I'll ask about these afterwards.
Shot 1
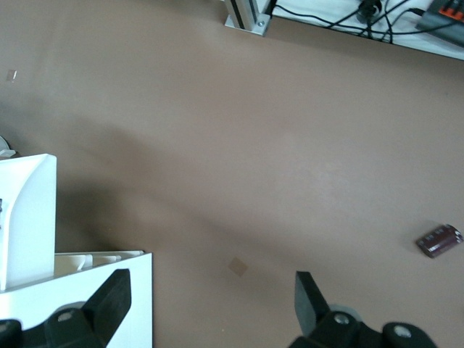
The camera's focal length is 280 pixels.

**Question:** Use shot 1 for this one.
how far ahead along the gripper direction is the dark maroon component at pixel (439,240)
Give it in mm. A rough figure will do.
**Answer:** Estimated 237 millimeters.

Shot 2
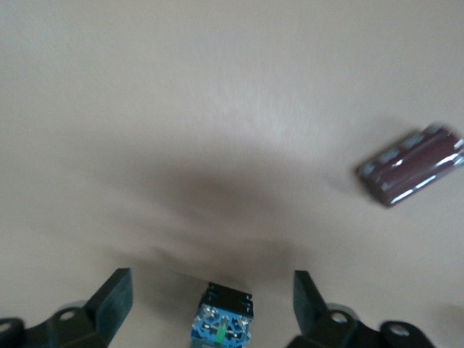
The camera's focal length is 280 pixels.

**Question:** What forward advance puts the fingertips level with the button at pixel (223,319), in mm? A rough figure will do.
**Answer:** 6 millimeters from the fingertips.

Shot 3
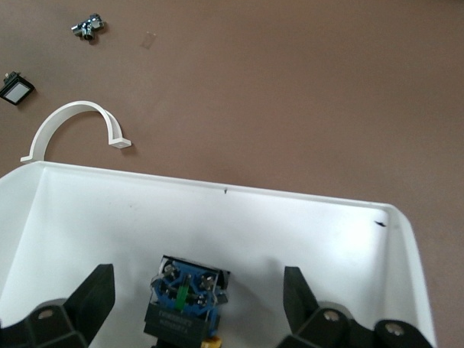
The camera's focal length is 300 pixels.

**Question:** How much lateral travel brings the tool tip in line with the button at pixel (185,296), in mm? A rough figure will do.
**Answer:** It's 8 millimeters left.

